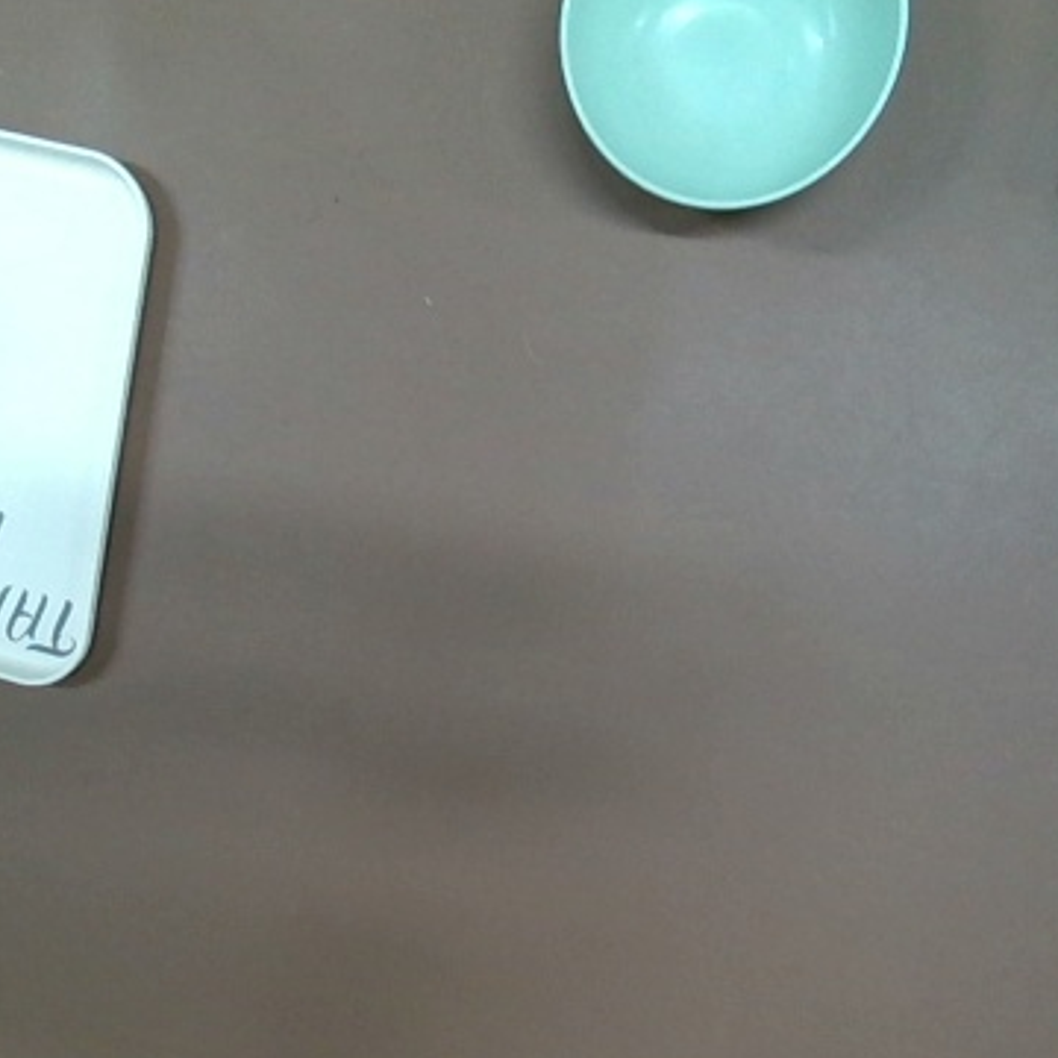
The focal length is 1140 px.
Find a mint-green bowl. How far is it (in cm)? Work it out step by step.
Pixel: (721, 95)
Endpoints: (571, 99), (886, 99)
Apparent size = 886 − 571 = 315 px
Actual size ≈ 12.5 cm
Depth = focal length × actual size ÷ apparent size = 1140 × 12.5 ÷ 315 = 45.2 cm
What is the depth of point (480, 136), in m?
0.516
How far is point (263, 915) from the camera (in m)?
0.609
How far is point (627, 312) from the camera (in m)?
0.520
